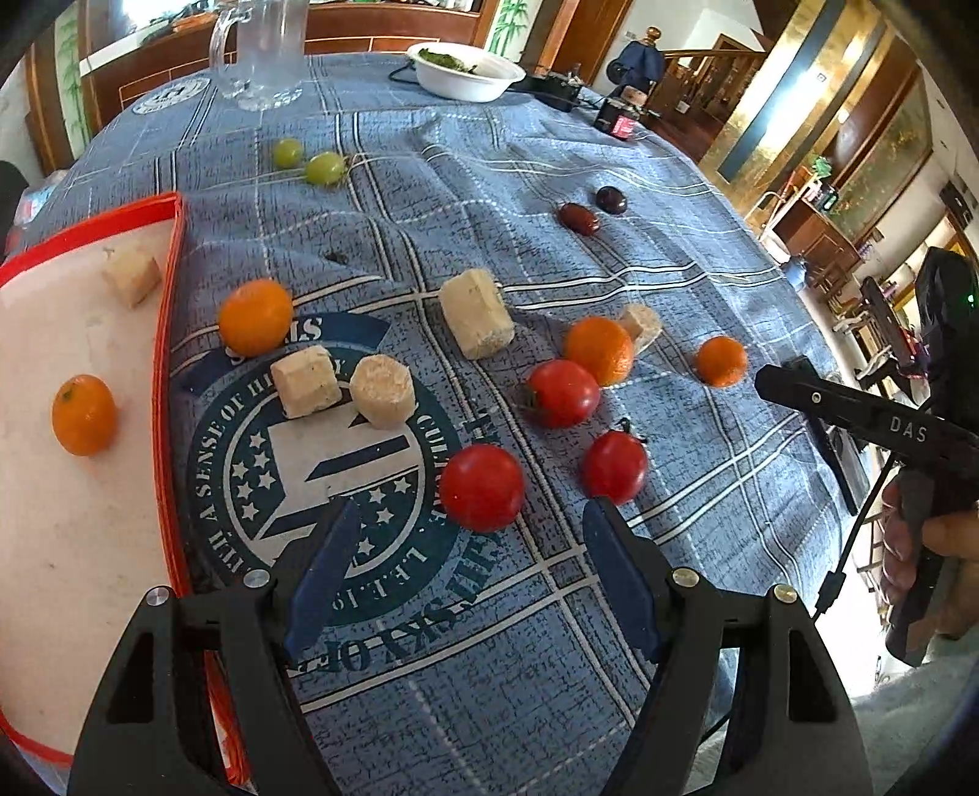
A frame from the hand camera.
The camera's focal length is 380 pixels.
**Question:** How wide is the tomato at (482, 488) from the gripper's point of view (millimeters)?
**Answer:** 32

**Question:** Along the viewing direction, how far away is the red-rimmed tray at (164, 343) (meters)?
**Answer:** 0.120

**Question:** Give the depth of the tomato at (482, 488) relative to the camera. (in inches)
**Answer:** 5.2

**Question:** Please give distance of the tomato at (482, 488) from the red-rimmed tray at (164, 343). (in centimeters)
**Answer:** 14.5

